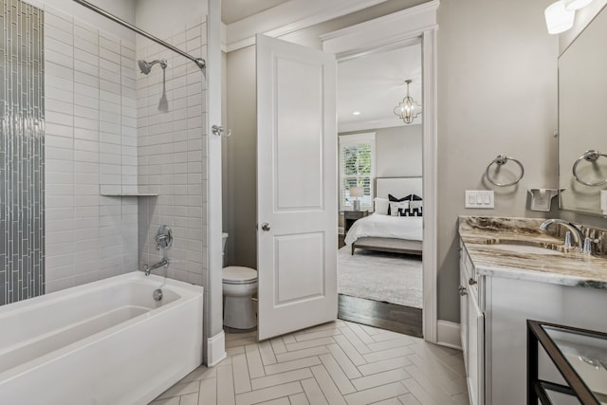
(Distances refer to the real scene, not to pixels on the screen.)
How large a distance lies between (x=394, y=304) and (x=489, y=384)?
6.08 ft

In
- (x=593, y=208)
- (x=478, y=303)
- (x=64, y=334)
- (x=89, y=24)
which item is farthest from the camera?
(x=89, y=24)

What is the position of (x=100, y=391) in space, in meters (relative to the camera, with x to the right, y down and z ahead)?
(-0.92, 0.85, 1.30)

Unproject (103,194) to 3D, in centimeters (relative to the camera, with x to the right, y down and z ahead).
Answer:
(-152, -6, 220)

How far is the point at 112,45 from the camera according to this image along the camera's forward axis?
2.25 metres

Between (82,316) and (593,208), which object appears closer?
(593,208)

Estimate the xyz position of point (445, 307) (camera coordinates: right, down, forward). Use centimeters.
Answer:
(106, 79, 216)

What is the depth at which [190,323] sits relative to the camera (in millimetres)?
1807

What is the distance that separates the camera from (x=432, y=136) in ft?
7.05

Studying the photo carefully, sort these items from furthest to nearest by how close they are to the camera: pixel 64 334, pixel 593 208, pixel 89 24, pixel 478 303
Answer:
1. pixel 89 24
2. pixel 64 334
3. pixel 593 208
4. pixel 478 303

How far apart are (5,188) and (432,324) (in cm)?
294

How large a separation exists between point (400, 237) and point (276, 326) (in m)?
3.02

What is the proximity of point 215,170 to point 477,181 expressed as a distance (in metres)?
1.84

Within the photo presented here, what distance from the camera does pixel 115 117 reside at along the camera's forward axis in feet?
7.44

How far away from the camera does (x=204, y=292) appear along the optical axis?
1.95 m

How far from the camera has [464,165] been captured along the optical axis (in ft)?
6.82

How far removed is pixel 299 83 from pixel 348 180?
5.20 meters

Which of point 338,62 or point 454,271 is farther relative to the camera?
point 338,62

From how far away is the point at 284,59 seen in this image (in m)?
2.28

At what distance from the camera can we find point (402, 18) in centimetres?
223

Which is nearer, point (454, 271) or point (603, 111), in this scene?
point (603, 111)

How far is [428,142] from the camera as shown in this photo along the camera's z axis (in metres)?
2.16

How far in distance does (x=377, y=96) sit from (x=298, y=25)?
277 cm
